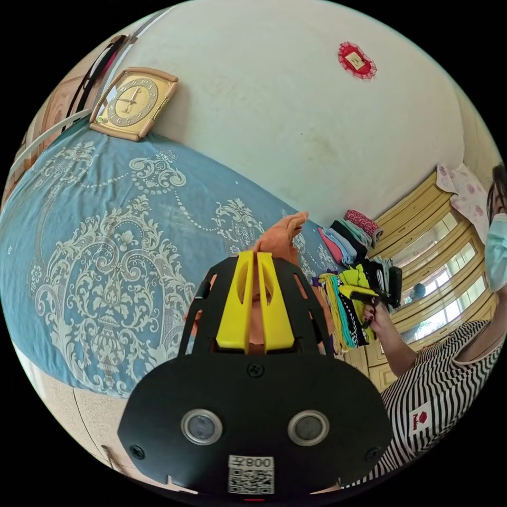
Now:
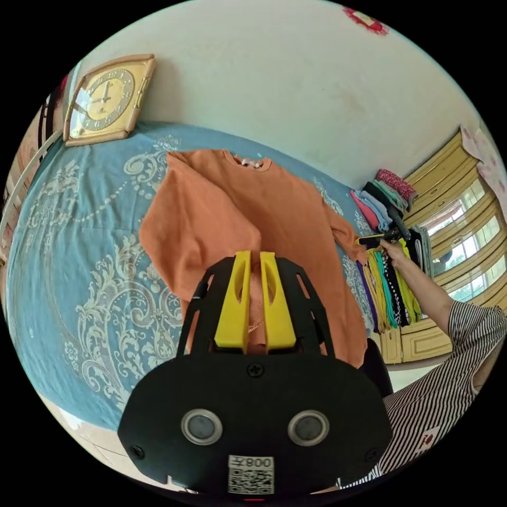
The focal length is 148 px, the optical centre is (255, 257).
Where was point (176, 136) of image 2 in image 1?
[175, 152]
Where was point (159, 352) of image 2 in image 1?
[106, 296]
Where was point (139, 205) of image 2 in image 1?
[132, 191]
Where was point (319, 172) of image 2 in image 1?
[289, 208]
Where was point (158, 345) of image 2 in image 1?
[107, 289]
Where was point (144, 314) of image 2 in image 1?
[107, 263]
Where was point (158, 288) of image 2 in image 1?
[125, 248]
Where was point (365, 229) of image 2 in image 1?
[328, 261]
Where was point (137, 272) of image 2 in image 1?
[114, 233]
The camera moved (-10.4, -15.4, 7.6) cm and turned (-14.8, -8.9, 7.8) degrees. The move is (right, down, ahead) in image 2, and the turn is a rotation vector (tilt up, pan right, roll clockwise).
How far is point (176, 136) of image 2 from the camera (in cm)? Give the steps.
In image 1: (175, 152)
Lens distortion: too large to triangulate
Depth by eye ≈ 54.5 cm
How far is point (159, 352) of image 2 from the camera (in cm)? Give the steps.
In image 1: (106, 296)
Lens distortion: too large to triangulate
Depth by eye ≈ 26.7 cm
